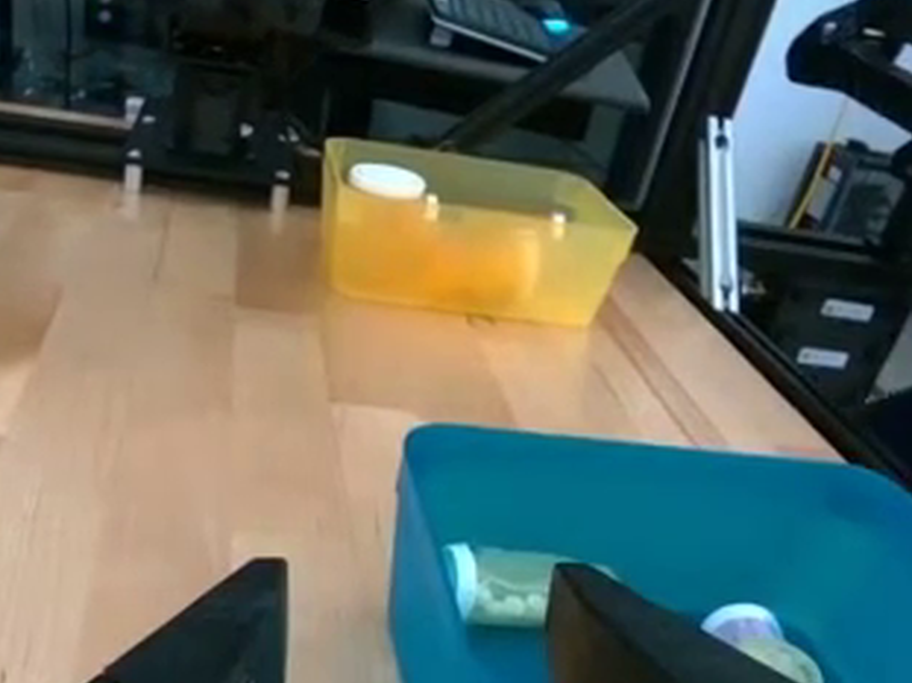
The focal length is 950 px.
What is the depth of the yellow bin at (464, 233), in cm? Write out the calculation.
True span ≈ 18.4 cm
Opposite edges: (325, 214), (624, 257)
Span in the image = √((624 - 325)² + (257 - 214)²) = 302 px
Distance from the camera = focal length × true span / span in the image = 950 × 18.4 / 302 = 57.9 cm
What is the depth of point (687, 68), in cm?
72.3
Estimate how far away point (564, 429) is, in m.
0.482
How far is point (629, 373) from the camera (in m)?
0.556
